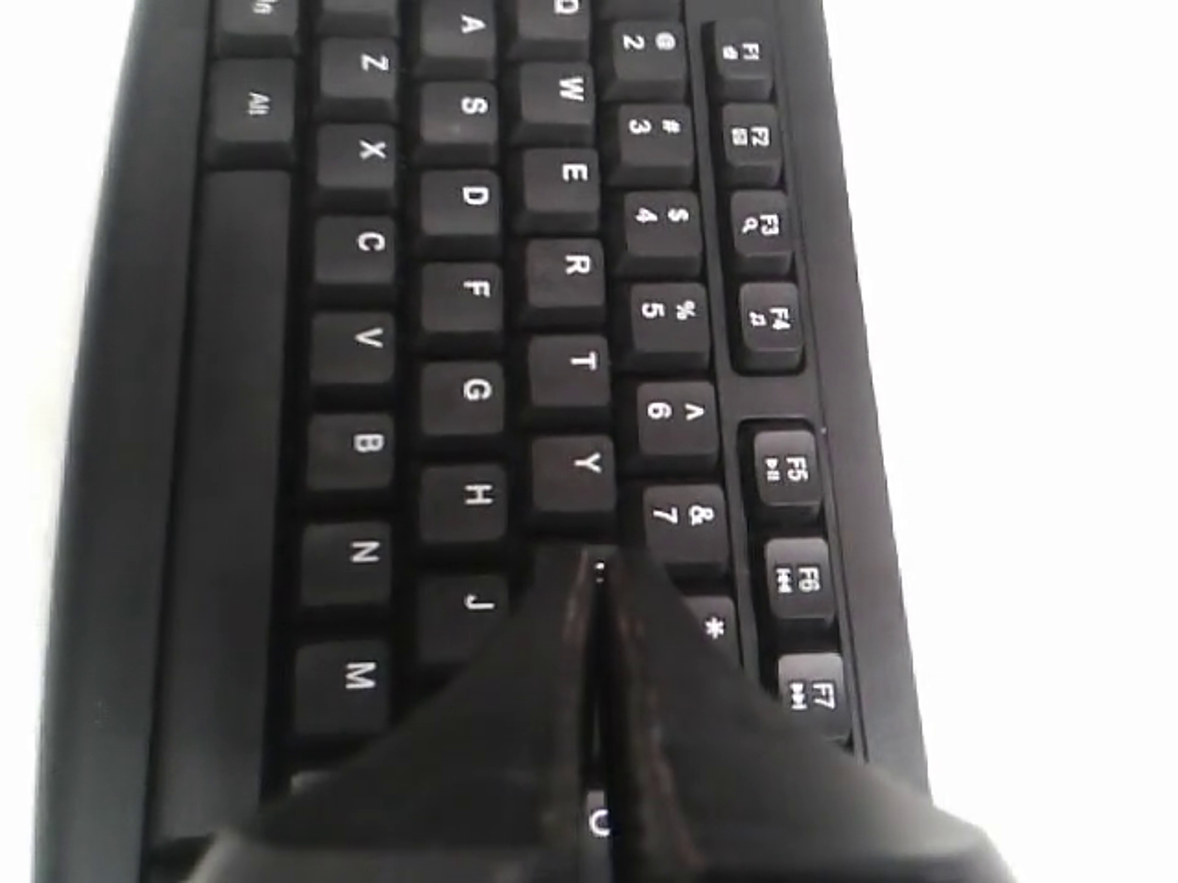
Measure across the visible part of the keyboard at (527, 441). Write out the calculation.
Actual size ~ 14.3 cm
Edges: (72, 441), (878, 441)
Apparent size = 878 - 72 = 806 px
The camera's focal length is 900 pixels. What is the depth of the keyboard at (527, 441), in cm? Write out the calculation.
Distance from the camera = focal length * actual size / apparent size = 900 * 14.3 / 806 = 16.0 cm
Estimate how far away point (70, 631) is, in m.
0.150
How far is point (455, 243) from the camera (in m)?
0.168
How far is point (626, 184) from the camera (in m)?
0.175
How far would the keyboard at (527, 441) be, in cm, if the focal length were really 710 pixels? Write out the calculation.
Distance from the camera = focal length * actual size / apparent size = 710 * 14.3 / 806 = 12.6 cm
